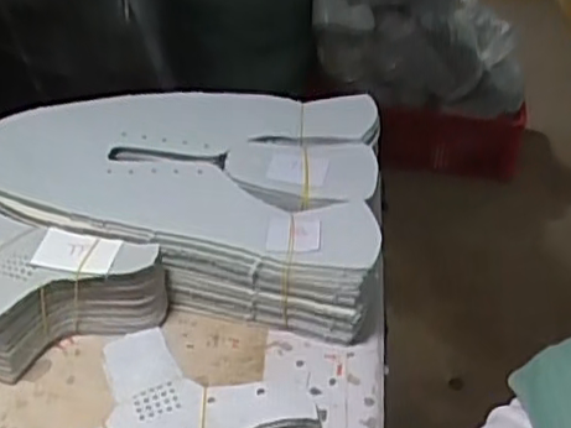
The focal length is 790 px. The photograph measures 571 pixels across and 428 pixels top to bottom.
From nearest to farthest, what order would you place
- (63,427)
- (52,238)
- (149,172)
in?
(63,427) → (52,238) → (149,172)

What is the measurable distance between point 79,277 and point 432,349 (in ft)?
3.945

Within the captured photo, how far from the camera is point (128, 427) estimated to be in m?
0.358

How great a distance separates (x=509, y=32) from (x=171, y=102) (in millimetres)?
1646

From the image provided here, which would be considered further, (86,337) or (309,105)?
(309,105)

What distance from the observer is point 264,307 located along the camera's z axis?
0.464 meters

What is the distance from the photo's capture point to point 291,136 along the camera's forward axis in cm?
56.0

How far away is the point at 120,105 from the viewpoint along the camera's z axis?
57.8 centimetres

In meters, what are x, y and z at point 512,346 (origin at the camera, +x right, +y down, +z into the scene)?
(0.500, 0.294, 1.716)

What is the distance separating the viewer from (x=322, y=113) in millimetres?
569

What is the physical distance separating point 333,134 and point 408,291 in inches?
40.38

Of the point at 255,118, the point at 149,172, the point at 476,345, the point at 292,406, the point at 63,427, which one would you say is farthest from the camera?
the point at 476,345

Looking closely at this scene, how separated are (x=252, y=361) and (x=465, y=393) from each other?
3.977 ft

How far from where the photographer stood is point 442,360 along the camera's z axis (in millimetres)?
1554

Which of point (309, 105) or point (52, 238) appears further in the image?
point (309, 105)

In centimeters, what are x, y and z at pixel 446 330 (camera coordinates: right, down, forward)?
(32.6, 23.7, 158.2)

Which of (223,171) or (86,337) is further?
(223,171)

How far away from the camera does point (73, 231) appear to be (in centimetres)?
46.4

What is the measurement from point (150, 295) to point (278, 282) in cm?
7.3

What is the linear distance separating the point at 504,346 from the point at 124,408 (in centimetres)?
145.1

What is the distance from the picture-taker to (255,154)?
0.529 m

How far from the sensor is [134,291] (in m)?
0.448

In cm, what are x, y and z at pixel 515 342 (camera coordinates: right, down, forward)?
(51.1, 28.4, 172.6)
